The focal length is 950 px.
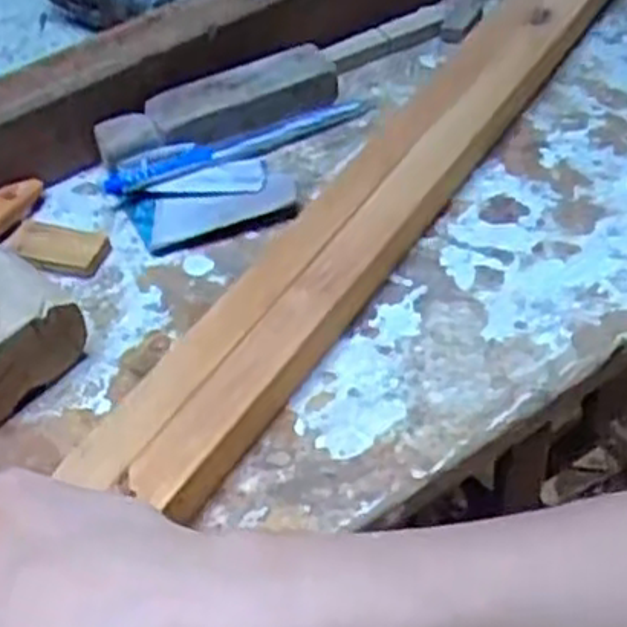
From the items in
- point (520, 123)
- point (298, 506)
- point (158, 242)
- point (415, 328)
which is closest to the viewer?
point (298, 506)

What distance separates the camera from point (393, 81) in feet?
1.58

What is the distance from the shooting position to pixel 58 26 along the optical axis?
21.64 inches

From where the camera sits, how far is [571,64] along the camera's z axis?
1.570ft

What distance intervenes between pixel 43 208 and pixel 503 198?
0.21 metres

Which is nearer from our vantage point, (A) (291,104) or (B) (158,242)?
(B) (158,242)

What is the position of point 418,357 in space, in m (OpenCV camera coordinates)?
(0.038, 0.016, 0.355)

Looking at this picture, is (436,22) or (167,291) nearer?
(167,291)

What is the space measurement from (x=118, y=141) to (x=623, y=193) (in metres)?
0.22

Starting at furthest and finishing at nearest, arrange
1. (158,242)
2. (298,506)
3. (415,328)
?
(158,242) > (415,328) > (298,506)

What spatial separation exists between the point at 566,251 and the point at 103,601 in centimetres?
23.2

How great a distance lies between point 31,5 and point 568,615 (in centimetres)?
45.9

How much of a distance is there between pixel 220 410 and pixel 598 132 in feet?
0.76

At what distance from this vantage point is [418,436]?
33.2 cm

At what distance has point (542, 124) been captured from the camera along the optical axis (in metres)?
0.45

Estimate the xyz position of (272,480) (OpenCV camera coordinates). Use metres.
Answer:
(-0.014, 0.056, 0.323)

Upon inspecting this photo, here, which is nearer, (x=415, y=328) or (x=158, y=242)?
(x=415, y=328)

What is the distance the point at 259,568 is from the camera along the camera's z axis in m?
0.27

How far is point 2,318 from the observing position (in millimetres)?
332

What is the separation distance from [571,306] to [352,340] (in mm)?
82

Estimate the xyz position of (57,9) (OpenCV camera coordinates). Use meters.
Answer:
(-0.152, -0.181, 0.548)

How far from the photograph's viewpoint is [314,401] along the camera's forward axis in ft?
1.13

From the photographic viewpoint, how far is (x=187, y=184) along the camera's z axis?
0.43 m
